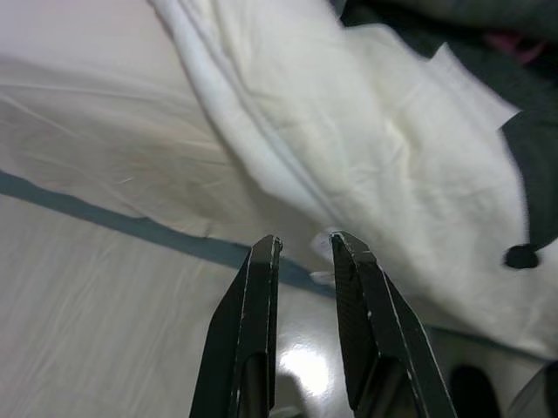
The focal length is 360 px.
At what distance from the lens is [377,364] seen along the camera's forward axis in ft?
0.219

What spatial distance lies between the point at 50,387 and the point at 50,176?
1.280 feet

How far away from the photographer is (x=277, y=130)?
0.655 feet

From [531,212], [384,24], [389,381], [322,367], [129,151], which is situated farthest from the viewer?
[322,367]

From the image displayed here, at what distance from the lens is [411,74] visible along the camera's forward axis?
0.633 ft

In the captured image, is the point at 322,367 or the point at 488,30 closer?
the point at 488,30

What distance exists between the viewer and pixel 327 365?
1.943 feet

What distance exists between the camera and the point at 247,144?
0.209 metres

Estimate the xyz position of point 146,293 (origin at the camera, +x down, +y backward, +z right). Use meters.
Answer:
(0.156, -0.648, -0.249)

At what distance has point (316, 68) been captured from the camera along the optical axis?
0.193 m

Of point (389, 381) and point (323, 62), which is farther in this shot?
point (323, 62)

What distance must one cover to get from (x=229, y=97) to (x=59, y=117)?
0.171 m

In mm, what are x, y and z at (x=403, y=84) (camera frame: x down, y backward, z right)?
(-66, -192, 65)

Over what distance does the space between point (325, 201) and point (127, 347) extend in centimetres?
56.2

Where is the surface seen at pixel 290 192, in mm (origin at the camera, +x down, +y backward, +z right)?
(-9, -207, 5)

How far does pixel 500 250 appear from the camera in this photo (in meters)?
0.184

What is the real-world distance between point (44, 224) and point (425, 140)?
76.0 centimetres

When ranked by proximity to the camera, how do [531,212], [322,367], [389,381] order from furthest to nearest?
[322,367]
[531,212]
[389,381]

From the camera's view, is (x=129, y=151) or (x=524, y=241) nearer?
(x=524, y=241)

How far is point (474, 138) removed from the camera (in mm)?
183

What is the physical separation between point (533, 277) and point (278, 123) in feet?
0.520

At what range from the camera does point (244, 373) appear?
0.065m

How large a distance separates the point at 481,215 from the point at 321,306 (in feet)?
1.571
